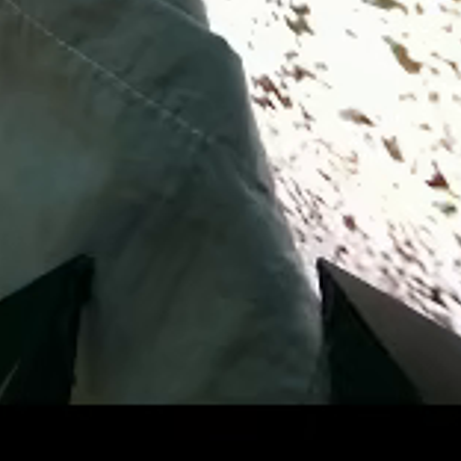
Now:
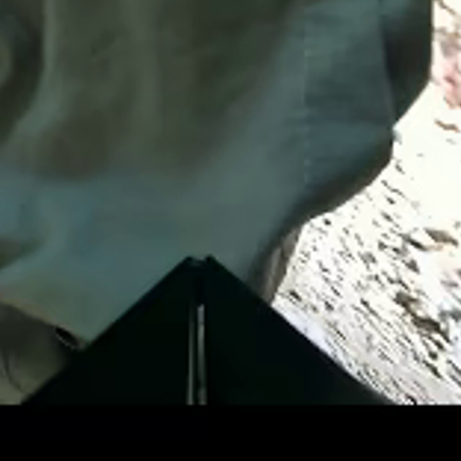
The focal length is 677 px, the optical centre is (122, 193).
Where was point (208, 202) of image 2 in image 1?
out of view
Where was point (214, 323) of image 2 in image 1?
on the gripper
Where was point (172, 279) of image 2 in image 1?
on the gripper
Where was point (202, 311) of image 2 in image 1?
on the gripper
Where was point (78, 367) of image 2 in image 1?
on the gripper
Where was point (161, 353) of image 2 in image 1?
on the gripper
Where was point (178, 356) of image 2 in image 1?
on the gripper
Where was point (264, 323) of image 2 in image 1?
on the gripper
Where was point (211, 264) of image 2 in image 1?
on the gripper
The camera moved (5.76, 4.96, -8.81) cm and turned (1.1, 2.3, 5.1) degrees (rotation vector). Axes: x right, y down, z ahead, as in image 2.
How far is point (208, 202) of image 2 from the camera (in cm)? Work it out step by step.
Match in image 1: out of view, so can't triangulate
Depth ≈ 21.1 cm
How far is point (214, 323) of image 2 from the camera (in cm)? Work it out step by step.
Match in image 1: it moves with the camera, so can't triangulate
Depth ≈ 13.4 cm
